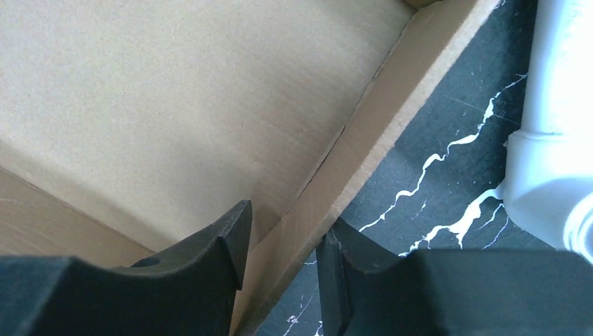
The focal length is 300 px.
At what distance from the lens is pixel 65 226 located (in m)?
0.152

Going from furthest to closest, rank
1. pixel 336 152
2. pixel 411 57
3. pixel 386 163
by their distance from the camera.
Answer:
pixel 386 163, pixel 336 152, pixel 411 57

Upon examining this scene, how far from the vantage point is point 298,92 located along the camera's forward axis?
14.7 centimetres

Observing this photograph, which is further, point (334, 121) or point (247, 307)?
point (334, 121)

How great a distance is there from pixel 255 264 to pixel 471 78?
0.139 metres

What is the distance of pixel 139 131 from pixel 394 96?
12.5 cm

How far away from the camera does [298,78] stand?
14.5 cm

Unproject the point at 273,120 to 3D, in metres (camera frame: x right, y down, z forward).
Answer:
(-0.012, -0.025, 0.151)

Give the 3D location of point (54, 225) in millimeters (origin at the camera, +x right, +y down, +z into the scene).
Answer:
(-121, 27, 150)

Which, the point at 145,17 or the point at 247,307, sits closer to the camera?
the point at 247,307

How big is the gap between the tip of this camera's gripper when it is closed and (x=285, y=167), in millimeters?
21

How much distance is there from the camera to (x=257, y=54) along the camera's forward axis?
0.143m

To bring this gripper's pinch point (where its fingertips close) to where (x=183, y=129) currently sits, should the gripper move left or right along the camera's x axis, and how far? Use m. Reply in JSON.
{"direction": "left", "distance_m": 0.050}

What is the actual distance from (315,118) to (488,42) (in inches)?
3.49

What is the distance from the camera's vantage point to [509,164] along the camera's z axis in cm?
14.3

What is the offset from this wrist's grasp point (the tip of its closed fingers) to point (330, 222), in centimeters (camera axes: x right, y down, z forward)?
(1.9, -0.1, -5.0)

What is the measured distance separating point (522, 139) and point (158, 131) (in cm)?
17.2

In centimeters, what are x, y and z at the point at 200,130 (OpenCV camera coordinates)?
(-4.9, -2.0, 15.3)

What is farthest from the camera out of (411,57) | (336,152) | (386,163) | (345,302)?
(386,163)

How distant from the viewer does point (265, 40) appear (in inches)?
5.57

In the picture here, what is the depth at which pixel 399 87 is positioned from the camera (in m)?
0.100

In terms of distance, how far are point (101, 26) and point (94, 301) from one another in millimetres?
150

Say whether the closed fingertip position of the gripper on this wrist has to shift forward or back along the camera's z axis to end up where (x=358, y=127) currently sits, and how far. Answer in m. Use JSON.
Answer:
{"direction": "back", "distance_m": 0.027}

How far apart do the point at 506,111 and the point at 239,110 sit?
13.3 centimetres

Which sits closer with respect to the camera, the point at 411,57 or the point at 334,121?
the point at 411,57

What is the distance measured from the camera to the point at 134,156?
0.515 feet

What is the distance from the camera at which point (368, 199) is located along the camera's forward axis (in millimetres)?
163
